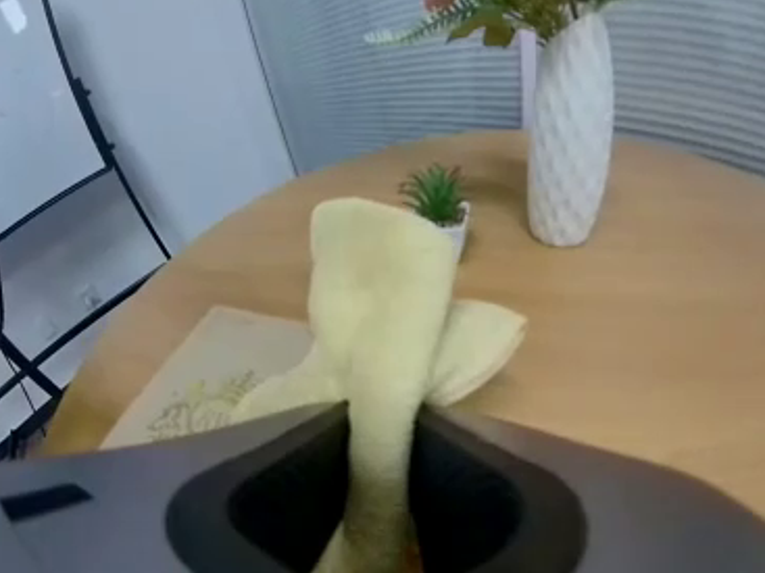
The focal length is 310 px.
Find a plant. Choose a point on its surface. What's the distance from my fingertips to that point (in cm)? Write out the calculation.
Where the fingertips would meet: pixel (369, 394), depth ~ 10.7 cm
Plant: pixel (434, 192), depth ~ 27.3 cm
Forward = object depth - fingertip depth = 27.3 - 10.7 = 16.6 cm
Right of the fingertips ~ 4.7 cm
Down from the fingertips ~ -10.1 cm
Distance = sqrt(forward**2 + right**2 + down**2) = sqrt(16.6**2 + 4.7**2 + (-10.1)**2) = 20.0 cm
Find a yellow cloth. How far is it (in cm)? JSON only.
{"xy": [392, 346], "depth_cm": 10.1}
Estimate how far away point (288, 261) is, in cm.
34.1
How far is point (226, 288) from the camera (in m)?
0.320
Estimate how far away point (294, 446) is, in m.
0.069
